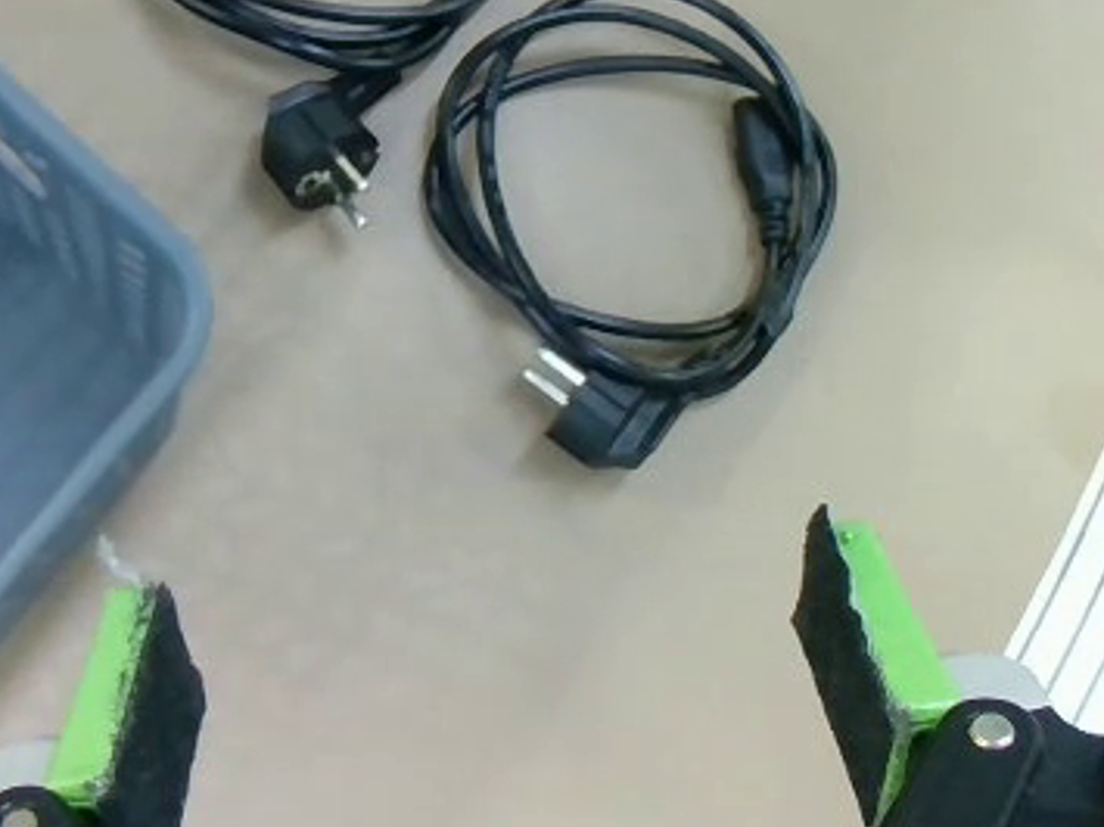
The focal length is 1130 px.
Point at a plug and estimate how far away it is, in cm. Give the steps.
Position in the image: (607, 424)
Opposite edges: (576, 457), (608, 376)
Size in pixels = sqrt((608 - 576)^2 + (457 - 376)^2) = 87 px
Physical size ≈ 2.9 cm
Depth = focal length * physical size / size in pixels = 1130 * 2.9 / 87 = 37.7 cm
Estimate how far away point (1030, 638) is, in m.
0.584
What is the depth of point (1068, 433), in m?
0.455
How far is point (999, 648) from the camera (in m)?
0.423
